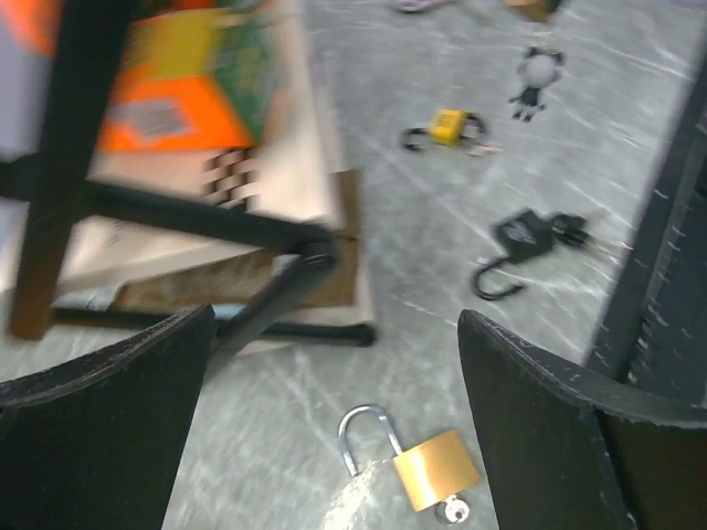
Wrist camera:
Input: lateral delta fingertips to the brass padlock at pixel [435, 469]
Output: Looks like 82 mm right.
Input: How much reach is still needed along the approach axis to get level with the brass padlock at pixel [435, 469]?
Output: Looks like 27 mm.
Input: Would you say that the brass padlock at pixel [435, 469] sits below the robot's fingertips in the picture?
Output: Yes.
